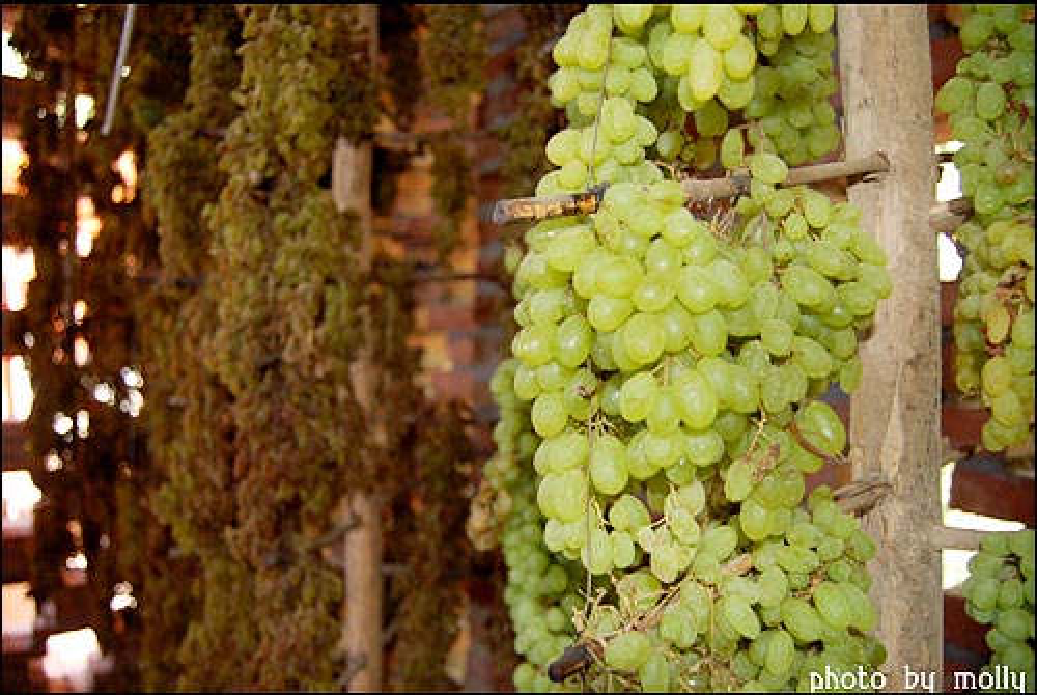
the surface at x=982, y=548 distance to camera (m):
0.892
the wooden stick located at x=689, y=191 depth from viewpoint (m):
0.865
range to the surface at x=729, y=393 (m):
0.826
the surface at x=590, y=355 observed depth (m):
0.876
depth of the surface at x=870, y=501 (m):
0.933
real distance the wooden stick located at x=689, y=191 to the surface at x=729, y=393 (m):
0.121
